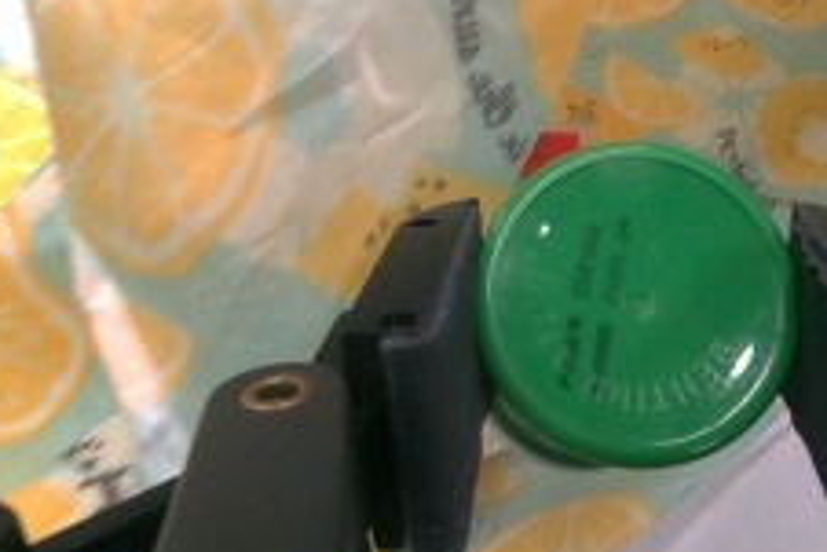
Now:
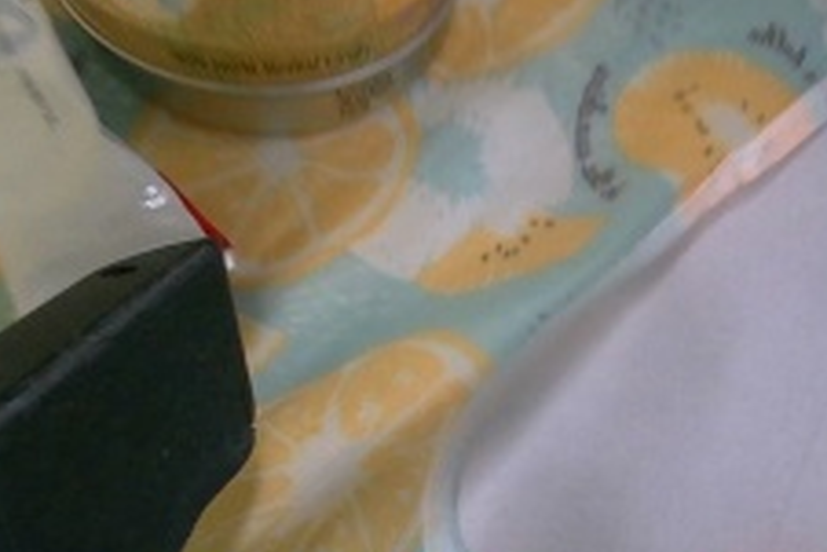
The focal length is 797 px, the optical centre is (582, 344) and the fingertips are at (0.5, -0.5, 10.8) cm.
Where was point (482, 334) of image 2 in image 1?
[654, 497]
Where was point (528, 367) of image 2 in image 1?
[677, 517]
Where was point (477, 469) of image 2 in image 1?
out of view
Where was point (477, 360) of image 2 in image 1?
[651, 515]
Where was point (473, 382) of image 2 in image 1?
[647, 526]
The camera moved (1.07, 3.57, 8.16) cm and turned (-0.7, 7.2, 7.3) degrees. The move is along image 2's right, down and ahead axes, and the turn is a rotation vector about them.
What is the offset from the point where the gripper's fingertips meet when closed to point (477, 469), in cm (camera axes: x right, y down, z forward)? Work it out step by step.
In image 1: out of view, so can't triangulate
Depth ~ 13.0 cm
Right of the camera = (x - centre x) * depth / focal length = (477 - 582) * 13.0 / 797 = -1.7 cm
Down from the camera = (y - centre y) * depth / focal length = (469 - 344) * 13.0 / 797 = 2.0 cm
From the fingertips = (right, down, depth) - fingertips = (-1.7, 2.0, 13.0) - (0.5, -0.5, 10.8) = (-2.2, 2.5, 2.2) cm
Between the fingers? no
